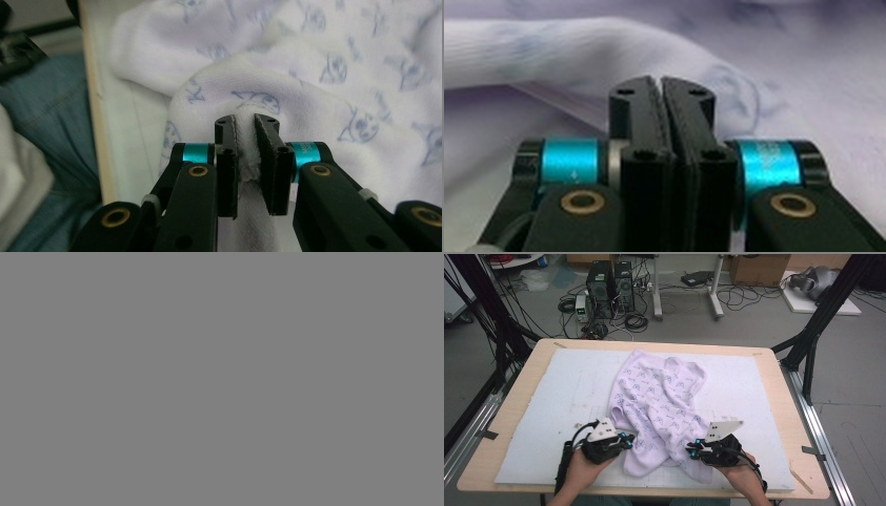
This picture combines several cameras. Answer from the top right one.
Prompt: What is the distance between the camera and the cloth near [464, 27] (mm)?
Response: 164 mm

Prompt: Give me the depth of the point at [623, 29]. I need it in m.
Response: 0.162 m

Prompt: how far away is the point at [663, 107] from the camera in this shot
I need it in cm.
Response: 10.9 cm

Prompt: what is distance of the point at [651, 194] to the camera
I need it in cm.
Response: 8.2 cm

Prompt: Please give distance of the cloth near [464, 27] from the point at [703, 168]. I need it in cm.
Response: 11.8 cm

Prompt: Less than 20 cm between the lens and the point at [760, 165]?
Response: Yes

